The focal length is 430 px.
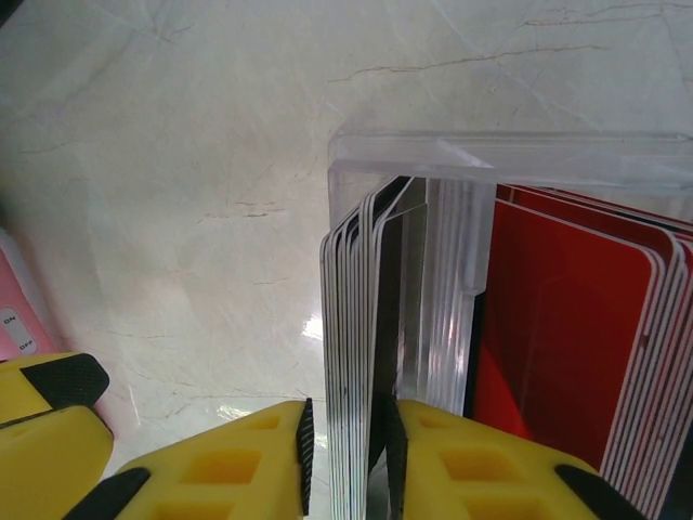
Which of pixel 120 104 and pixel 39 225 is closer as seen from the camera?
pixel 120 104

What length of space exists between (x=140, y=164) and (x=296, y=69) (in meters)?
0.077

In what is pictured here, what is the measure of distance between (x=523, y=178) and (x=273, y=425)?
93 mm

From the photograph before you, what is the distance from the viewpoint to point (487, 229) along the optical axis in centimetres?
11.4

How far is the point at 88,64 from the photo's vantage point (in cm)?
15.9

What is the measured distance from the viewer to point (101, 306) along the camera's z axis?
20.6 centimetres

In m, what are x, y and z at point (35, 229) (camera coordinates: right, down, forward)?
(-0.148, -0.016, 0.204)

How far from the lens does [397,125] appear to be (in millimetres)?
128

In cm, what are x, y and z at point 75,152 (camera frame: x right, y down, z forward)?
(-11.2, -4.6, 17.7)

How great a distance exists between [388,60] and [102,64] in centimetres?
11.0

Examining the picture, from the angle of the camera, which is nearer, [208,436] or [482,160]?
[208,436]

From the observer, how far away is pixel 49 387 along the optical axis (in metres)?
0.147

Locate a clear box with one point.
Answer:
[487,152]

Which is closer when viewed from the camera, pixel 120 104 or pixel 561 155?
pixel 561 155

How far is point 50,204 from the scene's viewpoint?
7.63 inches

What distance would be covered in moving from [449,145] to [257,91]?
0.065m

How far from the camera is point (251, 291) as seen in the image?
17.0cm

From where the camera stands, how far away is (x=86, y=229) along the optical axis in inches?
7.53
